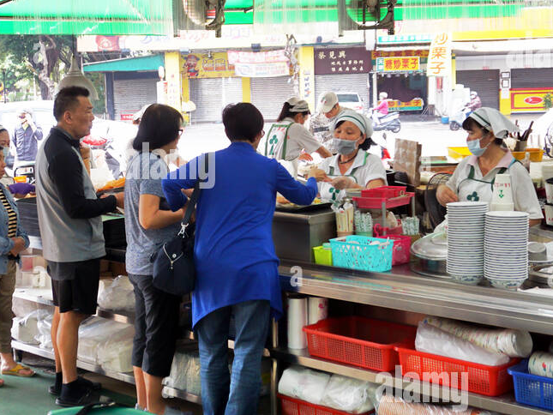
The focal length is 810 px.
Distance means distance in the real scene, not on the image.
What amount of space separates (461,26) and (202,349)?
4916mm

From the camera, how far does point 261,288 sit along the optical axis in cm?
353

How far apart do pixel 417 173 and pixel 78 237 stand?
324 centimetres

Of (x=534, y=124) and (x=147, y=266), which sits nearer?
(x=147, y=266)

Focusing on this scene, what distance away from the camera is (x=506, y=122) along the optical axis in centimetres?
451

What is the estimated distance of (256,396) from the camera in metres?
3.66

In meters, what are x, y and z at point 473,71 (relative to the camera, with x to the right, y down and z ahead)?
(4.46, -3.11, 19.32)

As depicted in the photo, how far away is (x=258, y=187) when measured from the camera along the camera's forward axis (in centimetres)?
352

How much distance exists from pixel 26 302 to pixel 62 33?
205cm

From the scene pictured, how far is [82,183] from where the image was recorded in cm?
410

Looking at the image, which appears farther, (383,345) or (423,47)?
(423,47)

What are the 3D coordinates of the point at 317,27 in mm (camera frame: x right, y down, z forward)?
(332, -1488, 6824)

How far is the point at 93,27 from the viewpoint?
594 cm

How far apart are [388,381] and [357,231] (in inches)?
31.0

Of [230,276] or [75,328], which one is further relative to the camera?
[75,328]

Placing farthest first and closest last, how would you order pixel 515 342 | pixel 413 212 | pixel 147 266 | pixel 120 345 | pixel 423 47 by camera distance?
1. pixel 423 47
2. pixel 413 212
3. pixel 120 345
4. pixel 147 266
5. pixel 515 342

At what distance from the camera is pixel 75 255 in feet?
13.8

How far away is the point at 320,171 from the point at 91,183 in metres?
1.56

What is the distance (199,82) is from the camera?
59.4 feet

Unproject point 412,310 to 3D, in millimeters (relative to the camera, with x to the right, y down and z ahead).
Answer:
(542, 417, 3376)

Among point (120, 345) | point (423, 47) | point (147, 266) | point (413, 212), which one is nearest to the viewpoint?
point (147, 266)

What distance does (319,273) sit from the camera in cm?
378

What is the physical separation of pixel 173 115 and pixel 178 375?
145 cm
